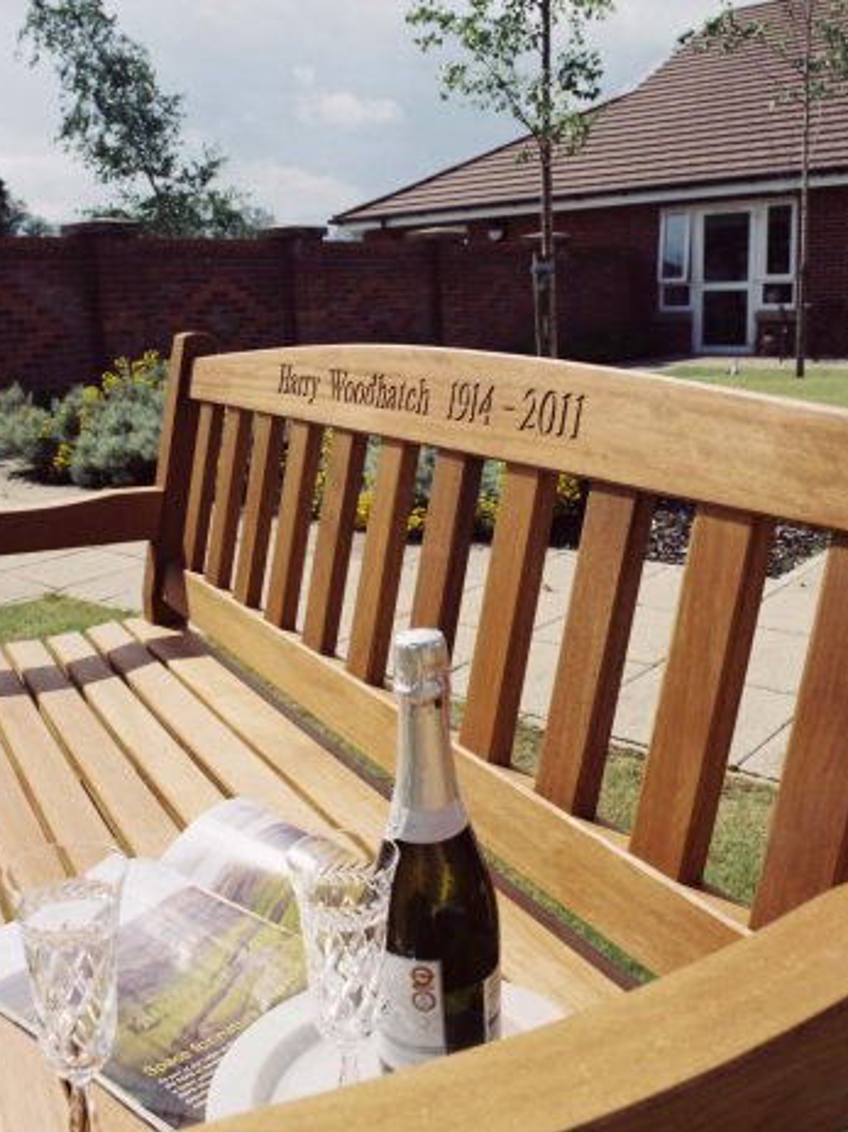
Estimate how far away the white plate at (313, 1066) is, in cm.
114.6
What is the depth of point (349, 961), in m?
1.081
